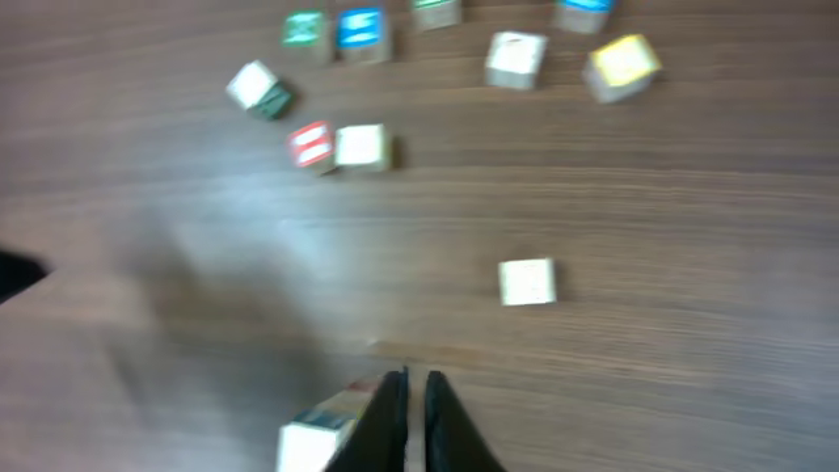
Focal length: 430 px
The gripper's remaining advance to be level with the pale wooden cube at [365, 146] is 25cm.
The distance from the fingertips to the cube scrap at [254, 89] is 33cm.
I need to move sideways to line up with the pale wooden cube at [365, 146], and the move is 4cm to the left.
